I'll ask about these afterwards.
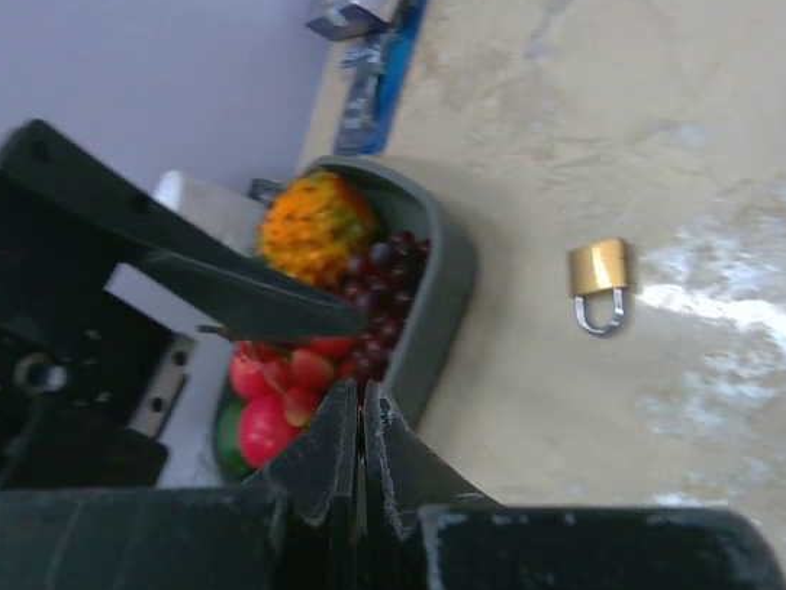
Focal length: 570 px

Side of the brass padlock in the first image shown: right.
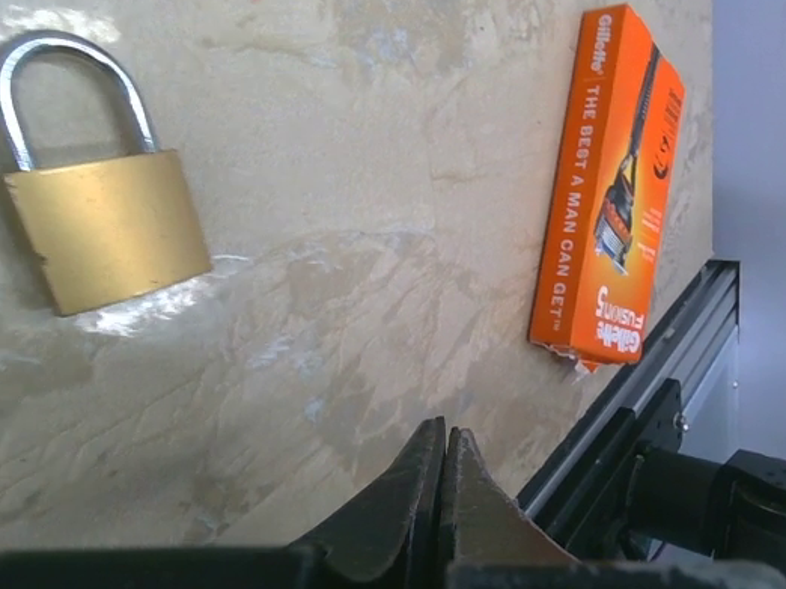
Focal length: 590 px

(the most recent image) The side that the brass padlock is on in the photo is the left.
